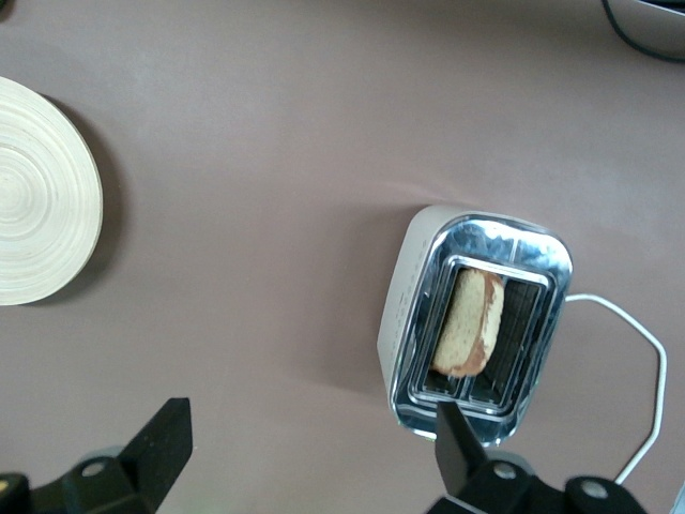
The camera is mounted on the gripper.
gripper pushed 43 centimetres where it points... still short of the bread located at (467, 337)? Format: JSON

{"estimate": false}

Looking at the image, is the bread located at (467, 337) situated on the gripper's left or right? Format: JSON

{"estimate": "right"}

